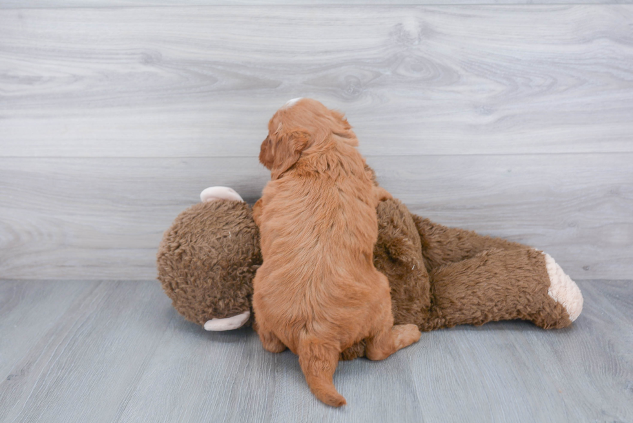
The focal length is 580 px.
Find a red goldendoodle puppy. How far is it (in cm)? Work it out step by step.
Position in the image: (320, 248)
Endpoints: (304, 99), (338, 403)
Apparent span = √((338 − 304)² + (403 − 99)²) = 306 px
Actual span ≈ 36.2 cm
Depth = focal length × actual span ÷ apparent span = 580 × 36.2 ÷ 306 = 68.6 cm
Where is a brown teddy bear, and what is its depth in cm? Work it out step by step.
Position in the image: (399, 251)
Endpoints: (157, 257), (577, 287)
Apparent span = √((577 − 157)² + (287 − 257)²) = 421 px
Actual span ≈ 56.5 cm
Depth = focal length × actual span ÷ apparent span = 580 × 56.5 ÷ 421 = 77.8 cm
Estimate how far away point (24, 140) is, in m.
0.879
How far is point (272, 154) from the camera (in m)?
0.719
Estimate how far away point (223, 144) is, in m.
0.861
